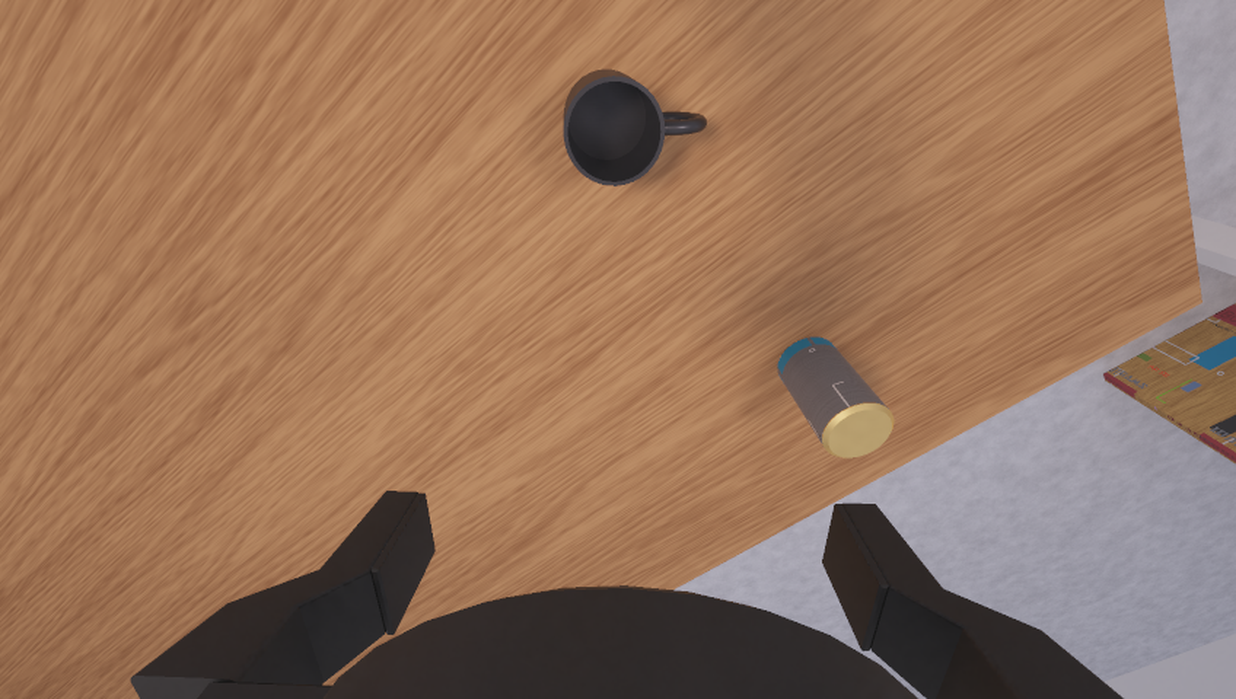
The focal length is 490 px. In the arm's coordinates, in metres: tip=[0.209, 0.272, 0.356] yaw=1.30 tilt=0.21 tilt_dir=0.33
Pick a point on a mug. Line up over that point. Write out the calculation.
Mug: pixel (618, 127)
Where the gripper would land: (582, 171)
Offset right in the image ≈ 0.031 m
Offset up in the image ≈ 0.035 m
Image right, in the arm's axes = (cos(yaw), sin(yaw)) = (cos(1.30), sin(1.30)) = (0.267, 0.964)
Image up, in the arm's axes = (-sin(yaw), cos(yaw)) = (-0.964, 0.267)
Move = offset right × image right + offset up × image up = 0.031 × (0.267, 0.964) + 0.035 × (-0.964, 0.267) = (-0.025, 0.039) m
New position = tip + move = (0.209, 0.272) + (-0.025, 0.039) = (0.184, 0.311) m
Distance to move = √((-0.025)² + 0.039²) = 0.046 m
Lined up before the move (within 0.02 m)? 0.046 ≥ 0.02, so no
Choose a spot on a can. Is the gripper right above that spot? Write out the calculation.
Can: pixel (834, 398)
Where the gripper would land: (582, 171)
Offset right in the image ≈ 0.220 m
Offset up in the image ≈ -0.182 m
Image right, in the arm's axes = (cos(yaw), sin(yaw)) = (cos(1.30), sin(1.30)) = (0.267, 0.964)
Image up, in the arm's axes = (-sin(yaw), cos(yaw)) = (-0.964, 0.267)
Move = offset right × image right + offset up × image up = 0.220 × (0.267, 0.964) + (-0.182) × (-0.964, 0.267) = (0.234, 0.163) m
New position = tip + move = (0.209, 0.272) + (0.234, 0.163) = (0.443, 0.435) m
Distance to move = √(0.234² + 0.163²) = 0.285 m
Lined up (within 0.02 m)? 0.285 ≥ 0.02, so no
